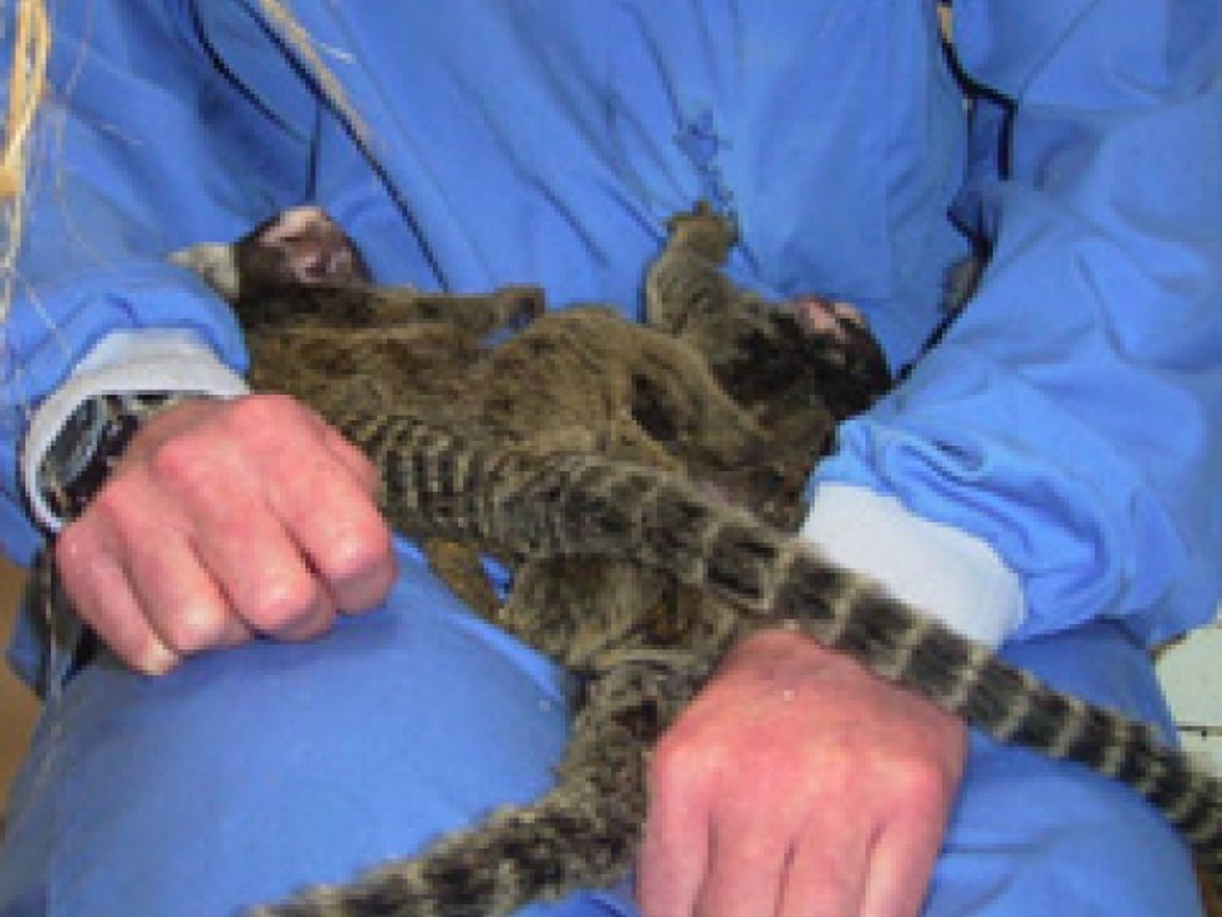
1. narrower than 30 millimetres, the black watch strap? (Y/N)
Y
2. depth of the black watch strap
Answer in mm. A rough figure will do.
609
